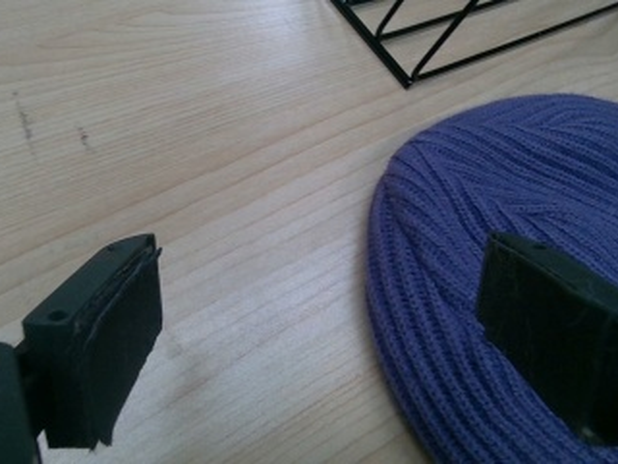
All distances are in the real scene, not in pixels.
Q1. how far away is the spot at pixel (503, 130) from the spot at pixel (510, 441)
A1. 12.4 cm

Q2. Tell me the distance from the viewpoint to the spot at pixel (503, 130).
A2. 18.8 cm

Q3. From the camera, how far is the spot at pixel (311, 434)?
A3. 13.8 cm

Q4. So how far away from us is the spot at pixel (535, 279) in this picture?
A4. 8.4 cm

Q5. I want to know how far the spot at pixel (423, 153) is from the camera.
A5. 17.5 cm

